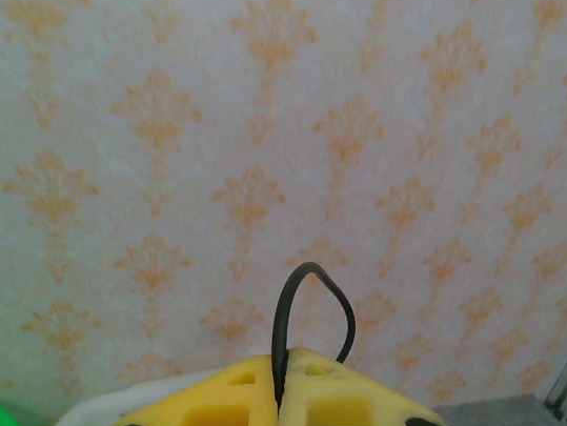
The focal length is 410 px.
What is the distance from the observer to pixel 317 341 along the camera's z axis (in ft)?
1.383

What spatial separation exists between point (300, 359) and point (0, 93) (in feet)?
0.864

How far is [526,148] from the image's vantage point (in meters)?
0.376

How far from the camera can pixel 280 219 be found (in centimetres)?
34.4

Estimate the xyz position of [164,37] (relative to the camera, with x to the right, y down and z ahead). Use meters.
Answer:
(-0.075, -0.111, 0.261)

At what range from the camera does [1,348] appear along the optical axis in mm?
330

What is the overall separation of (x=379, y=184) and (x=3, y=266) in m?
0.300

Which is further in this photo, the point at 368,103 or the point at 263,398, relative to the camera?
the point at 368,103

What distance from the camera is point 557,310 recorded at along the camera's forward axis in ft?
1.657

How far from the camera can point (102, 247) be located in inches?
12.38

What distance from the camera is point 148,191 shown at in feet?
0.998

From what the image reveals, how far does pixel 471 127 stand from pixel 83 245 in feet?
1.075

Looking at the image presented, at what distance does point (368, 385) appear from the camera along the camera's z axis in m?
0.074

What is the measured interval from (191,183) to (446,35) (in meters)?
0.219

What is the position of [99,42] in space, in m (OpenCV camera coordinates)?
(-0.113, -0.104, 0.253)

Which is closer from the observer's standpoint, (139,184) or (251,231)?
(139,184)

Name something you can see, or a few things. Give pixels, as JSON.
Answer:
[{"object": "thin black cable", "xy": [283, 319]}]
